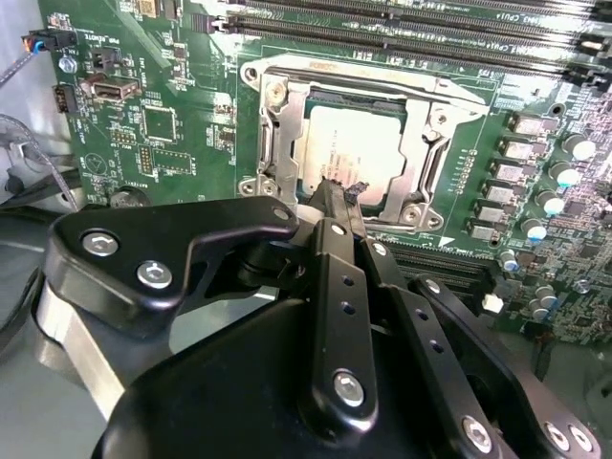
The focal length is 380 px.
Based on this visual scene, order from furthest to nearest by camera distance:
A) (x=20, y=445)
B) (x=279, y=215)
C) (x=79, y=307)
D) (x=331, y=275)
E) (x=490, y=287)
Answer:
1. (x=490, y=287)
2. (x=20, y=445)
3. (x=279, y=215)
4. (x=331, y=275)
5. (x=79, y=307)

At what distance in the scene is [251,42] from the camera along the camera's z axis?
0.510 feet

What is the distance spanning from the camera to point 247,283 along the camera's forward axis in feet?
0.36

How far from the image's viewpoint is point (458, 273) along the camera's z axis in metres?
0.20

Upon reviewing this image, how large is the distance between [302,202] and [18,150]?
0.563ft

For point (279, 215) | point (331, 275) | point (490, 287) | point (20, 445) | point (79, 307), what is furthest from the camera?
point (490, 287)

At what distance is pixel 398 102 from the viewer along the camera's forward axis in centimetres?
15.6

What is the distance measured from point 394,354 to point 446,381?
0.047 ft

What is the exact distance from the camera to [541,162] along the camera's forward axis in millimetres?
162

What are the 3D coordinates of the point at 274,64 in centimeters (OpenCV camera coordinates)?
(-1.2, -6.8, 15.8)

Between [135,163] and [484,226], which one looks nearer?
[484,226]

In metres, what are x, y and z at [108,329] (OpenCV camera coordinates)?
(-0.037, 0.019, 0.071)

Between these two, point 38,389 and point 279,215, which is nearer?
point 279,215

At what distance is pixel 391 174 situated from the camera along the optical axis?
0.17 meters

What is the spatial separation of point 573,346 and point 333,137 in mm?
184

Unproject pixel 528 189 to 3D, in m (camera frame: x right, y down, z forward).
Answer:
(0.101, -0.017, 0.169)

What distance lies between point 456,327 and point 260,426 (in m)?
0.06

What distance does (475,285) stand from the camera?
196 millimetres

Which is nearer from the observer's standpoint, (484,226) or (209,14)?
(209,14)

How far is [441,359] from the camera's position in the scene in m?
0.08

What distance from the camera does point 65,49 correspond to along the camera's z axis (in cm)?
17.1

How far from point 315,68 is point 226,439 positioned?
14.0cm

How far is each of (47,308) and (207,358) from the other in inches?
1.44
